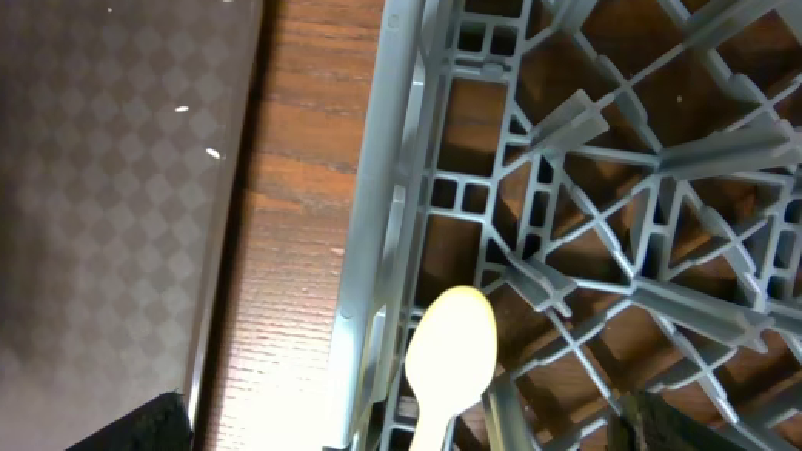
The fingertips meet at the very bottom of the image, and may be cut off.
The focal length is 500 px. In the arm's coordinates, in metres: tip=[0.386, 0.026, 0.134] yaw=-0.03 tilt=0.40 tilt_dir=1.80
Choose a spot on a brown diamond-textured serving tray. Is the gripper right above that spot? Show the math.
Brown diamond-textured serving tray: pixel (79, 76)
Going straight down, the gripper lands at: (422, 334)
Offset right in the image ≈ -0.174 m
Offset up in the image ≈ 0.116 m
Image right, in the arm's axes = (cos(yaw), sin(yaw)) = (cos(-0.03), sin(-0.03)) = (1.000, -0.030)
Image up, in the arm's axes = (-sin(yaw), cos(yaw)) = (0.030, 1.000)
Move = offset right × image right + offset up × image up = -0.174 × (1.000, -0.030) + 0.116 × (0.030, 1.000) = (-0.171, 0.121) m
Goal = tip + move = (0.386, 0.026) + (-0.171, 0.121) = (0.215, 0.147) m
Distance to move = √((-0.171)² + 0.121²) = 0.209 m
Lined up (within 0.02 m)? 0.209 ≥ 0.02, so no
